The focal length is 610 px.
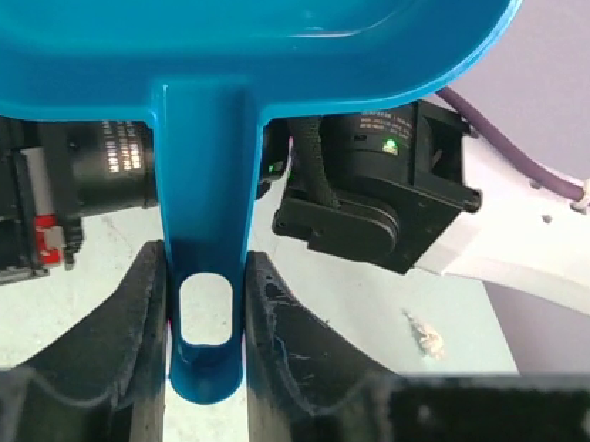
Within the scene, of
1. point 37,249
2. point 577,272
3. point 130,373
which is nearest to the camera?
point 130,373

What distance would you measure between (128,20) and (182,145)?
0.091 feet

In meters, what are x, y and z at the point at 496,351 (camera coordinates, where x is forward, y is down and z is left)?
(0.881, 0.177, -0.271)

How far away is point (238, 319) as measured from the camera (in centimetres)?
13.7

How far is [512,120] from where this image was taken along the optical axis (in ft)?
3.11

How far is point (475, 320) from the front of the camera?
0.87 meters

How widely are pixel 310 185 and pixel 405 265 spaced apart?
6.6cm

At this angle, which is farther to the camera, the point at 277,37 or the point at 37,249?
the point at 37,249

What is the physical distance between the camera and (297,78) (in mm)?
121

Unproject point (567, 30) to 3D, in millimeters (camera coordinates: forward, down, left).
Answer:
(893, -269, -379)

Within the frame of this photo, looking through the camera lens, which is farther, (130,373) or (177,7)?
(177,7)

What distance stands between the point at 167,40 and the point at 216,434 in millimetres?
444

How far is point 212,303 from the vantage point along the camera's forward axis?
134 mm

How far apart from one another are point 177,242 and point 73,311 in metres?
0.37

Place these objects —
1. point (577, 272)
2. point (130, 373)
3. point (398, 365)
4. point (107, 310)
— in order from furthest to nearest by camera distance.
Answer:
1. point (398, 365)
2. point (577, 272)
3. point (107, 310)
4. point (130, 373)

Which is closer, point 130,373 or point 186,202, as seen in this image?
point 130,373

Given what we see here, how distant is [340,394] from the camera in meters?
0.07

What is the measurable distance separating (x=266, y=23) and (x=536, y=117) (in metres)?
0.88

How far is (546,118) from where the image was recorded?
916 mm

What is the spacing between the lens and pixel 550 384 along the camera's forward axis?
0.04m

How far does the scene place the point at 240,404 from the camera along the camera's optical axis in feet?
1.76

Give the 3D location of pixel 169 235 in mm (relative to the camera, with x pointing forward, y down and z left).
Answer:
(126, 3, 26)

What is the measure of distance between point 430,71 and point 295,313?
0.05 metres
